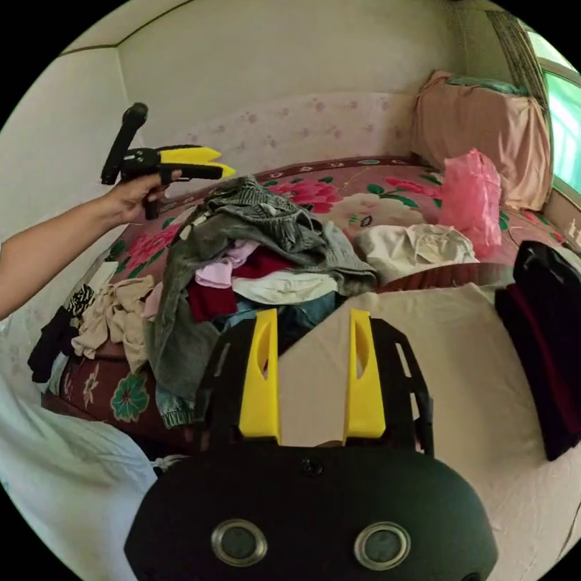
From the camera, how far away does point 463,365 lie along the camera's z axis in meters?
0.22

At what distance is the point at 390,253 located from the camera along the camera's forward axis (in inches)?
19.11

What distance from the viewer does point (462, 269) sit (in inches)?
13.51

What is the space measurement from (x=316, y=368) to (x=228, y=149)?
78.31 inches

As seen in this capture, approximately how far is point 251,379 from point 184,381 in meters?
0.31

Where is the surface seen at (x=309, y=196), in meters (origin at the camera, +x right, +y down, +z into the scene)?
(0.094, -0.495, 0.997)

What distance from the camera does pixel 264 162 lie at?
64.41 inches

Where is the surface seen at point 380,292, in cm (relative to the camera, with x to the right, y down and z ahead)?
(17.0, 0.1, 35.3)

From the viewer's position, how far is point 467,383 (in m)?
0.20

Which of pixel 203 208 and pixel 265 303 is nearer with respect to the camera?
pixel 265 303

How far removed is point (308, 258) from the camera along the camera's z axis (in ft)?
1.25

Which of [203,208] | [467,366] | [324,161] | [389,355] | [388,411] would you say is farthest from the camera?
[324,161]

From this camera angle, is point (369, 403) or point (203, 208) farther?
point (203, 208)

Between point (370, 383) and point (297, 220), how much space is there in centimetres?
36.9

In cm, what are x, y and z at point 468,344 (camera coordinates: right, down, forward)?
(28.9, 8.0, 23.6)

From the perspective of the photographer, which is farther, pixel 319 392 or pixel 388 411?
pixel 319 392

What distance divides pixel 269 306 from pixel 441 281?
0.35 metres

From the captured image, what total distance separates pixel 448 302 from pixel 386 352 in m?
0.33

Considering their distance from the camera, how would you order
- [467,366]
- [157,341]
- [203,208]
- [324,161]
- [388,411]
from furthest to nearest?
[324,161] > [203,208] > [157,341] > [467,366] > [388,411]

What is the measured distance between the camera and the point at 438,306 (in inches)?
11.72

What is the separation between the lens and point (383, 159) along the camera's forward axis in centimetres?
138.5

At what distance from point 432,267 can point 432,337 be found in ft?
0.62

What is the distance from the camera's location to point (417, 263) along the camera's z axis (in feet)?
1.49
